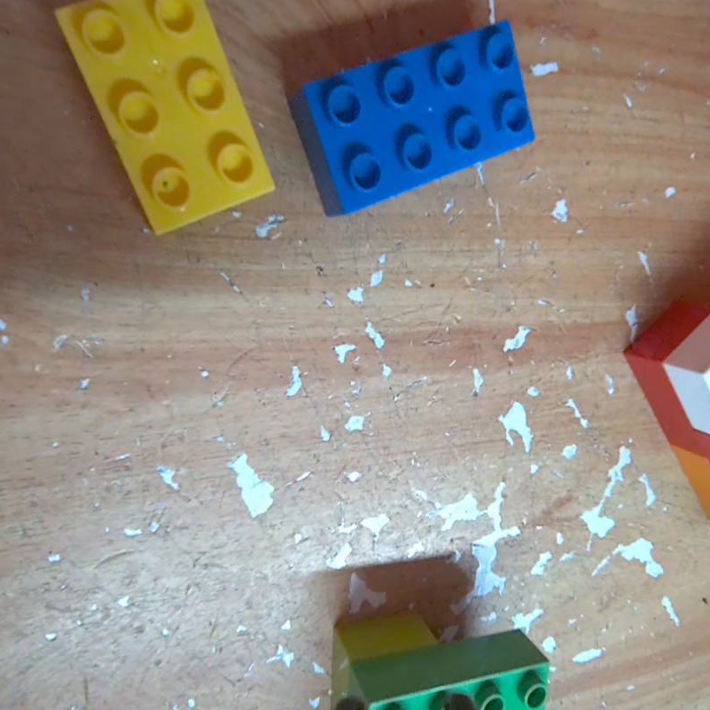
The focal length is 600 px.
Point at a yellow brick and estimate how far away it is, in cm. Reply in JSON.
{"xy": [142, 36], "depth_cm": 13.5}
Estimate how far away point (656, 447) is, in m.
0.249
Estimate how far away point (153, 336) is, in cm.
16.7
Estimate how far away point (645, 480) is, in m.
0.251
